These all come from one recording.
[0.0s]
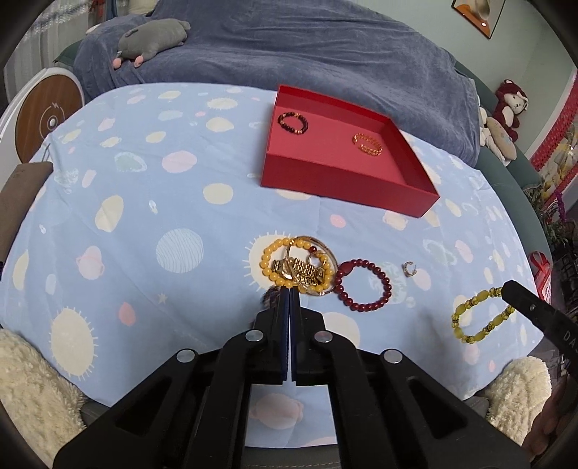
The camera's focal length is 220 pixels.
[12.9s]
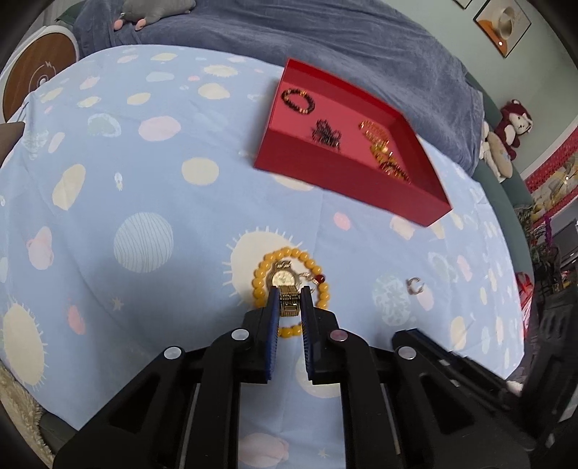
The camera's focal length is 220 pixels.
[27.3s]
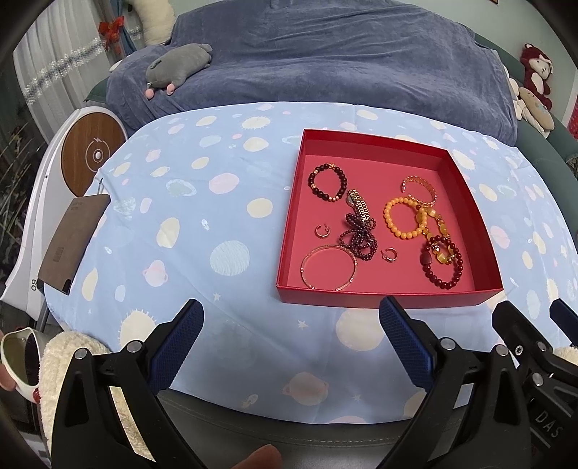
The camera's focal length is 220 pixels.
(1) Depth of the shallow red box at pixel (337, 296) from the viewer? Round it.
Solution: 18 cm
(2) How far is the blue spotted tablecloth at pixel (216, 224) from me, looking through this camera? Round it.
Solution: 27 cm
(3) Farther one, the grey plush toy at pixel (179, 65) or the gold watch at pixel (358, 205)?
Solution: The grey plush toy
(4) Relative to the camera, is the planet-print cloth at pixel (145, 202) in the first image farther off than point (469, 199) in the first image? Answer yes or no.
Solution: No
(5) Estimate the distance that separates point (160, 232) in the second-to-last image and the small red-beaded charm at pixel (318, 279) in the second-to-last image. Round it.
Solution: 12 cm
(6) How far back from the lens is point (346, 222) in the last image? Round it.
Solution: 26 cm
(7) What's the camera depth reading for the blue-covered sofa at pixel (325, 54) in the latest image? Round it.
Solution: 88 cm
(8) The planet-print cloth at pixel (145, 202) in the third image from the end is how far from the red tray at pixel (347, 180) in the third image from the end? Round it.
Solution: 23 cm
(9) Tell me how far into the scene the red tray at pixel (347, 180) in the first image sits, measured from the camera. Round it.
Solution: 24 cm
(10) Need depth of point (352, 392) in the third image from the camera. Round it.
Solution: 16 cm
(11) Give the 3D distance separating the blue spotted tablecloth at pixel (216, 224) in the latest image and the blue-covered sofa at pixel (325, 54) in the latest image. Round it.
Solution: 115 cm
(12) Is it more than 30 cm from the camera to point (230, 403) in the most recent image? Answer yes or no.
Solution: No
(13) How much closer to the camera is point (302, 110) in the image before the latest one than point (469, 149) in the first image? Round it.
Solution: 61 cm
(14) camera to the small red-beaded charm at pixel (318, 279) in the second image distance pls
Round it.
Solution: 17 cm
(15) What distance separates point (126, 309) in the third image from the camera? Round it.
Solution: 21 cm
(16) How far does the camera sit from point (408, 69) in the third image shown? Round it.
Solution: 80 cm
